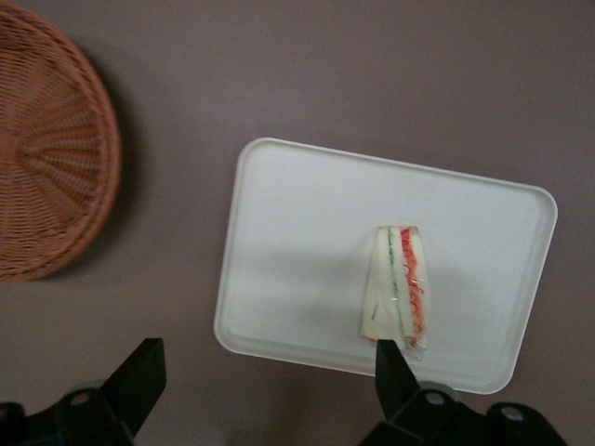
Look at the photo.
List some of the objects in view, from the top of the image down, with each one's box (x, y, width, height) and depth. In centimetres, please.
1. brown wicker basket: [0, 0, 121, 282], 40.8 cm
2. white tray: [215, 138, 342, 256], 42.6 cm
3. wrapped sandwich: [362, 227, 68, 133], 40.8 cm

